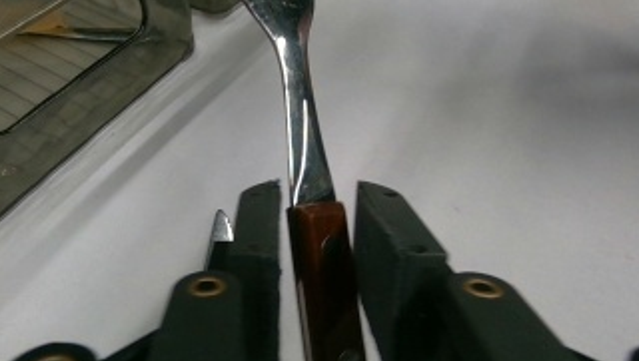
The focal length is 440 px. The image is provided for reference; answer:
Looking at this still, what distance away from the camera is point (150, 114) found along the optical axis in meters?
0.200

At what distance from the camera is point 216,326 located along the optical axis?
5.5 cm

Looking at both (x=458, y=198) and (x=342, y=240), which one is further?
(x=458, y=198)

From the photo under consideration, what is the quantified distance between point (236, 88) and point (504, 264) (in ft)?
0.475

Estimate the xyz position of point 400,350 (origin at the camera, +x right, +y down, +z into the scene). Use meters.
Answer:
(0.014, 0.029, 0.074)

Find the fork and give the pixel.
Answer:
[296, 102]

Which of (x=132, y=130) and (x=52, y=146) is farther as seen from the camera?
(x=132, y=130)

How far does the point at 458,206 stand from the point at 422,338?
4.90 inches

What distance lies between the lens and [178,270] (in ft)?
0.513

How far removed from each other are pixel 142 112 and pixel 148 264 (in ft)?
0.262

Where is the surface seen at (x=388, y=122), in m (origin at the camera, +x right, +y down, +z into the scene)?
(0.033, -0.028, 0.215)

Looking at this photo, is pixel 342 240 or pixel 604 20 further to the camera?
pixel 604 20

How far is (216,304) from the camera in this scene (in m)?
0.060

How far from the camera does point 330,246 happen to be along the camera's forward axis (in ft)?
0.299

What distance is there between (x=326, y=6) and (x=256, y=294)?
23.4 centimetres

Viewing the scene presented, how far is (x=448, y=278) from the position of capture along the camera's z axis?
71 mm

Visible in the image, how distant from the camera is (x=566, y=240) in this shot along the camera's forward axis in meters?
0.187

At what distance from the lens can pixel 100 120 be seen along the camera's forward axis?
0.185 metres
